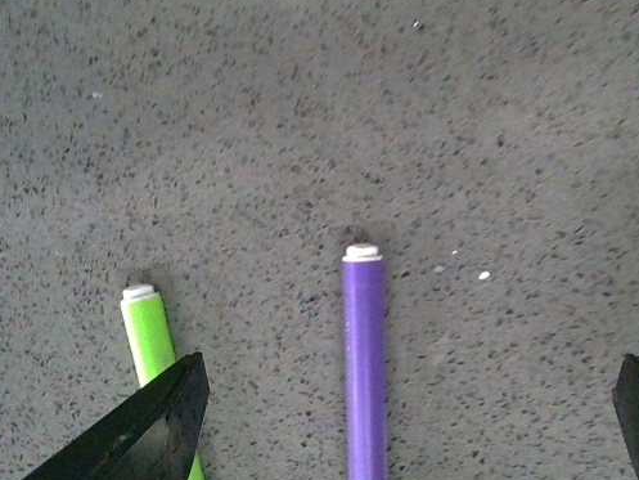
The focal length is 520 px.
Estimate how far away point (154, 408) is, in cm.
8.0
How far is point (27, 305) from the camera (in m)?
0.217
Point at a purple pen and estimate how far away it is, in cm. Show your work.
Location: (364, 279)
Edges: (348, 406), (385, 406)
Span in pixels = 385 − 348 = 37 px
Real span ≈ 1.4 cm
Distance from the camera = focal length × real span ÷ span in pixels = 520 × 1.4 ÷ 37 = 19.7 cm
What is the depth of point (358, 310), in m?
0.196
